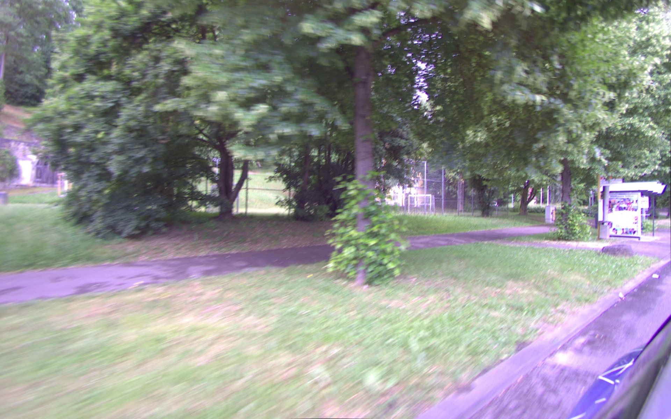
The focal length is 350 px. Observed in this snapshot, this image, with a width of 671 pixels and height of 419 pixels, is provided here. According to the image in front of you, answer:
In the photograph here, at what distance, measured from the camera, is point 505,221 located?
24.8m

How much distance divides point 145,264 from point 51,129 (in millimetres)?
4203

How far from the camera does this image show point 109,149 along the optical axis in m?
9.33

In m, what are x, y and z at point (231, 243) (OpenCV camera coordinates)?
(-3.17, 1.18, 11.09)

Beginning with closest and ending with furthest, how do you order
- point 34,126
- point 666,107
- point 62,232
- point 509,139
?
point 509,139, point 34,126, point 62,232, point 666,107

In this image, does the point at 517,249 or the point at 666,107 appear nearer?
the point at 517,249

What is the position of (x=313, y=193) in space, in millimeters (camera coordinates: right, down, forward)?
(-766, -479, 15132)

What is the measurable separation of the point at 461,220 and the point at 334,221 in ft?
57.3

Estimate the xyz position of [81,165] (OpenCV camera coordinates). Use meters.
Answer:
(-6.92, -1.07, 9.62)

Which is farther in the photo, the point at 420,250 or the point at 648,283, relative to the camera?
the point at 420,250

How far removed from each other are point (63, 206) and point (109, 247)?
2521mm

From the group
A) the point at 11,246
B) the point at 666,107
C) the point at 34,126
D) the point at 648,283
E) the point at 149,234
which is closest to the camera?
the point at 648,283

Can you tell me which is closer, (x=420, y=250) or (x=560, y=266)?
(x=560, y=266)

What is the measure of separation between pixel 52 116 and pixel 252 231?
6494 mm

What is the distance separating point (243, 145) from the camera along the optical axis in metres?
4.79

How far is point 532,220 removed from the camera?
27.5m

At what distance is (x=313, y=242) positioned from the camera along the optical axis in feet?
40.8

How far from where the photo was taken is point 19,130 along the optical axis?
9.22 m

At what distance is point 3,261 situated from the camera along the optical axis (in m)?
7.34

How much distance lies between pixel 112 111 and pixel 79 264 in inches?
178

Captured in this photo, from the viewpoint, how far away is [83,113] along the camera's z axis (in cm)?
943

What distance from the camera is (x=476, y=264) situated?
7719 mm

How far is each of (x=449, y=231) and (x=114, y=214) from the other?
1492cm
